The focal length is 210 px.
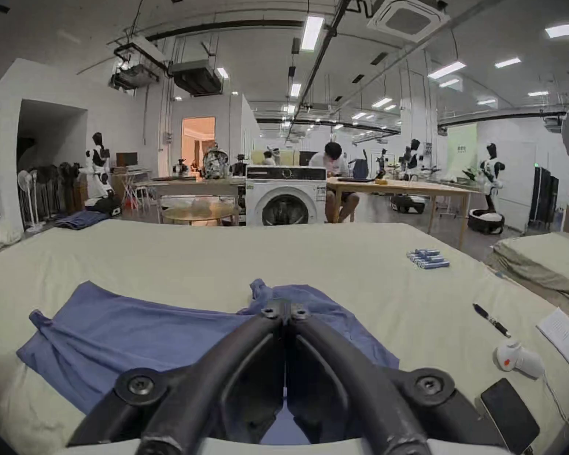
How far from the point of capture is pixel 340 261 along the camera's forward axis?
0.66m

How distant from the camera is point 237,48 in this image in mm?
5505

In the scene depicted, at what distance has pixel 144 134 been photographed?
193.84 inches

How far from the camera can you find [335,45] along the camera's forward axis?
5.23 meters

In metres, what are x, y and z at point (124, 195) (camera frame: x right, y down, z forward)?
(-3.513, -0.623, 3.658)

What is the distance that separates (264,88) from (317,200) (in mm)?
8583

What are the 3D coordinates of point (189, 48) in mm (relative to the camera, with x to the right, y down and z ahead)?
(-3339, -6143, 4903)

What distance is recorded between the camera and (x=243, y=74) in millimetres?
7345

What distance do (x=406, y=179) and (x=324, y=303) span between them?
457.0cm

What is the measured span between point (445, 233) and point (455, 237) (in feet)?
0.66

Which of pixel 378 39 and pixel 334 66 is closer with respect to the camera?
pixel 378 39

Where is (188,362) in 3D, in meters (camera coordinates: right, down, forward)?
(-0.156, 0.227, 0.277)

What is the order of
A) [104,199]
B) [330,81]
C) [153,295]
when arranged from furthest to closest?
[330,81] > [104,199] > [153,295]

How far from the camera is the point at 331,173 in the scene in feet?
8.74

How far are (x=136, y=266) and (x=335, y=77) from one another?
33.314ft

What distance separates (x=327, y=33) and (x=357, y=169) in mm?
3338

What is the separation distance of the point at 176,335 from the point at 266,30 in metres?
7.57

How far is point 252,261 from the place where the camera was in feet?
2.15

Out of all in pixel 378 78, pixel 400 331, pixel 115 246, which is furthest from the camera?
pixel 378 78

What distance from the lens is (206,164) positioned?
171.5 cm

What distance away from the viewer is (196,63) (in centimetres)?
387.4

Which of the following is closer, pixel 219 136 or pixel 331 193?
pixel 331 193

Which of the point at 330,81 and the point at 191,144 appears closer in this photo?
the point at 191,144
